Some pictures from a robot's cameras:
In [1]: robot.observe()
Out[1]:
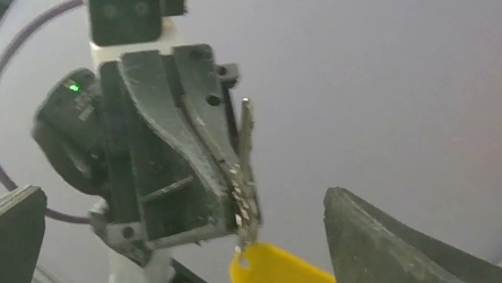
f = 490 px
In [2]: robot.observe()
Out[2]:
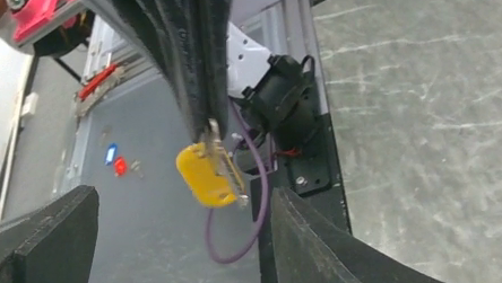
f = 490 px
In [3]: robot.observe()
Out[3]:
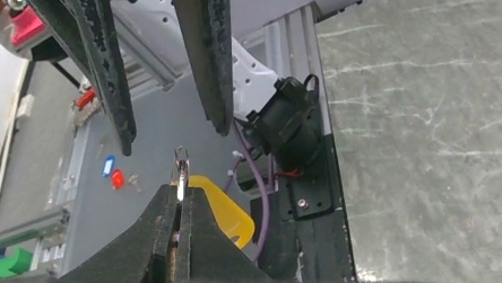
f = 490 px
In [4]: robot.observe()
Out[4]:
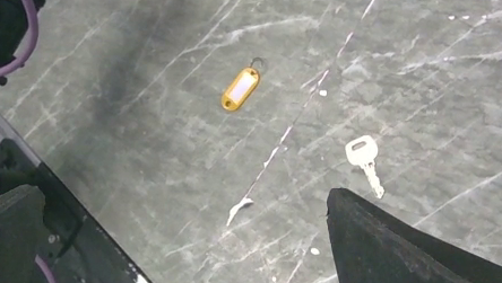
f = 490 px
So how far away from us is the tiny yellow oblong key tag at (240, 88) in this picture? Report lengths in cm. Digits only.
50.1
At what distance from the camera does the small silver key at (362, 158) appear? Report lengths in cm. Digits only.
43.3
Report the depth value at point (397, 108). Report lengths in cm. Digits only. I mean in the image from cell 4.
42.9
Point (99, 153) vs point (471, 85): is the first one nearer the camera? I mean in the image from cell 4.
no
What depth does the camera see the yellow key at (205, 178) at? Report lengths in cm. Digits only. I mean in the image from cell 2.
20.2
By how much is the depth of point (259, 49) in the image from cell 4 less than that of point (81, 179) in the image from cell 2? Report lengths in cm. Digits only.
42.2
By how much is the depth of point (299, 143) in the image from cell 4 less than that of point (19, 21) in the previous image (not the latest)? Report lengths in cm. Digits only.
92.1
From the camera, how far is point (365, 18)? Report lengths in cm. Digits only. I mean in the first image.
82.5
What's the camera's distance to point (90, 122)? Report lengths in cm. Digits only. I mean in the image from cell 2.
101.2
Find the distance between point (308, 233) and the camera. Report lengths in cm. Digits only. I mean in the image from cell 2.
10.4
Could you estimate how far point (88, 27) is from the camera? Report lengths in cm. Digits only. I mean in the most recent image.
63.0
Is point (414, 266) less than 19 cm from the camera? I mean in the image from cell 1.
yes
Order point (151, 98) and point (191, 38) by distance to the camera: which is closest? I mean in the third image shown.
point (191, 38)
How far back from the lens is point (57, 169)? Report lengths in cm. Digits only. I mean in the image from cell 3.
101.4
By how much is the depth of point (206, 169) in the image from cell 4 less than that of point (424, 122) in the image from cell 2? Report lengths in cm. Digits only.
11.0
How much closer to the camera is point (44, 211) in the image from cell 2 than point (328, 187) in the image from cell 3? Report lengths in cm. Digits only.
52.2
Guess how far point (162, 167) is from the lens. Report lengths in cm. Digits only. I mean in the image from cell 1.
23.8
